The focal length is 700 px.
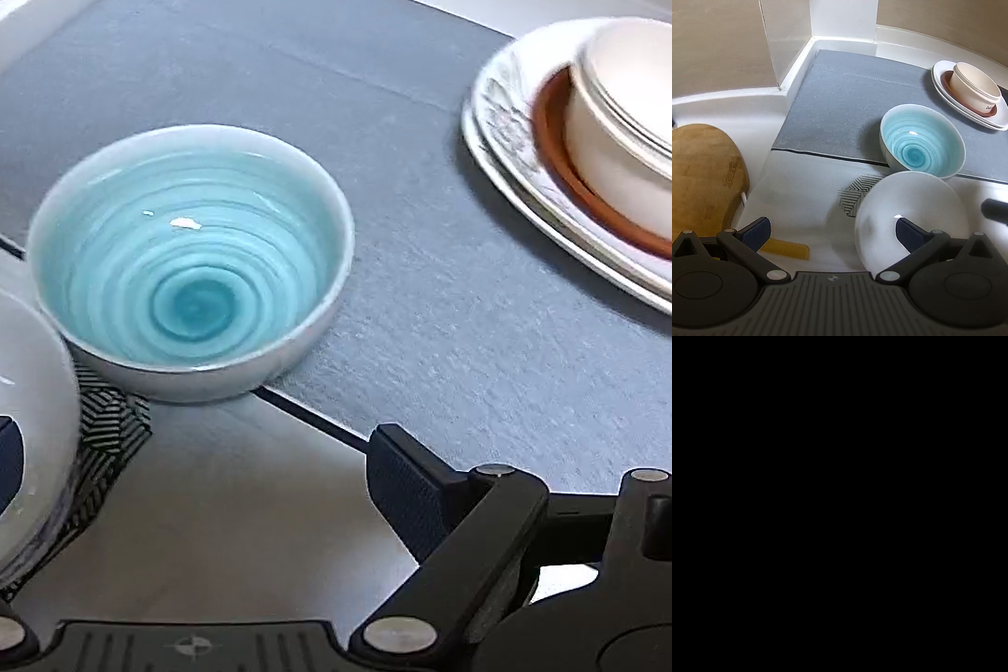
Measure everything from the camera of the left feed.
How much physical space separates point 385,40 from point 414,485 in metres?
0.35

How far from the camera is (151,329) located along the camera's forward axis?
280mm

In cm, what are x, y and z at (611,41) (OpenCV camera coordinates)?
(14.7, -14.3, 31.7)

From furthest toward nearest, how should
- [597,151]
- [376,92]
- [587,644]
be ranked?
[376,92]
[597,151]
[587,644]

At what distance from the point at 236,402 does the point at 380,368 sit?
0.194ft

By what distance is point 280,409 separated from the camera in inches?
10.58

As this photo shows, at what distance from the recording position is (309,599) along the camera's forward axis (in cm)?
22.7

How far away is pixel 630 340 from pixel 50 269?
0.803ft

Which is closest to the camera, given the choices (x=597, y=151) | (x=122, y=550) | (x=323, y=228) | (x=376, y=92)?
(x=122, y=550)

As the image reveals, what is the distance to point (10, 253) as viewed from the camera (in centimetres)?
30.4

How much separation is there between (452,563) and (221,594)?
169 mm

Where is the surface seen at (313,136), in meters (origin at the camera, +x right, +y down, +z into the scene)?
(-0.011, -0.104, 0.356)

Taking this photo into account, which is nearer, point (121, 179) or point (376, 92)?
point (121, 179)

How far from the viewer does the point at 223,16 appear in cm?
40.8

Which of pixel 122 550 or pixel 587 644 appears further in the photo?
pixel 122 550

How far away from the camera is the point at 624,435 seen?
27.0 centimetres

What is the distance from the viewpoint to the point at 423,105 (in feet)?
1.22

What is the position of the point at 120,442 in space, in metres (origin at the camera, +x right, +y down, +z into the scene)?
(-0.079, 0.040, 0.249)

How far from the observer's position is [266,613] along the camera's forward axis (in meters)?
0.22

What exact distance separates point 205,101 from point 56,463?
0.811ft

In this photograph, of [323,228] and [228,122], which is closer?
[323,228]

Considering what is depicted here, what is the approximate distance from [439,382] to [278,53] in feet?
0.75

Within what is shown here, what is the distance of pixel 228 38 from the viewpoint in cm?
39.8
